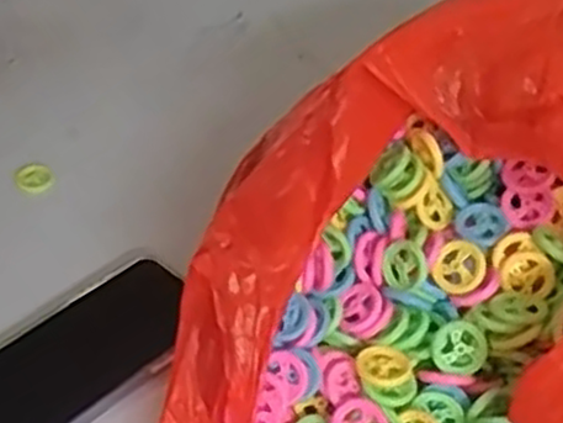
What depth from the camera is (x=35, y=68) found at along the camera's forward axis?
948 millimetres

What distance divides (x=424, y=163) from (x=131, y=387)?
0.215 metres

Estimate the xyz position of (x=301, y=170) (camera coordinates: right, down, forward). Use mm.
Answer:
(10, -21, 466)

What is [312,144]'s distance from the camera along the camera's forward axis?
46.9 cm

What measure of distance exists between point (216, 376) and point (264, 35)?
48.6 cm

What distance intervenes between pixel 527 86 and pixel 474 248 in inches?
3.86

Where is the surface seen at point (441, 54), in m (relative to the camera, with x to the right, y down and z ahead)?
(0.090, -0.089, 0.511)

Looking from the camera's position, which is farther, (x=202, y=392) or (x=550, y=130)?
(x=550, y=130)

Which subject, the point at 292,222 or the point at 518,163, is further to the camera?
the point at 518,163

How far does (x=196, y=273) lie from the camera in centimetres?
44.7

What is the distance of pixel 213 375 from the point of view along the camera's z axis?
0.453 m

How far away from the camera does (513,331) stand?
0.469 metres

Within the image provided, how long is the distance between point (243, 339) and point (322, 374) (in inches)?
2.52

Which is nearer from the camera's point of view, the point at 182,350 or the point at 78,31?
the point at 182,350

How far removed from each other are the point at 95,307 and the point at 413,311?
19.8 centimetres

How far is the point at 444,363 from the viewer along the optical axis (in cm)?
47.5

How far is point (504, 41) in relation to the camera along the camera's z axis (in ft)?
1.714

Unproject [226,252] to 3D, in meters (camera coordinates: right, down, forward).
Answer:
(-0.029, 0.021, 0.447)

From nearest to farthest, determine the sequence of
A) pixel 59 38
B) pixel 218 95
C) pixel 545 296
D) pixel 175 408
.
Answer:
pixel 175 408 < pixel 545 296 < pixel 218 95 < pixel 59 38

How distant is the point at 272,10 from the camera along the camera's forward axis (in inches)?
35.60

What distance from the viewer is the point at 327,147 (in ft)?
1.506

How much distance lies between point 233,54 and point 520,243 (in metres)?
0.438

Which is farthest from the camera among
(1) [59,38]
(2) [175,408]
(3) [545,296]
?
(1) [59,38]
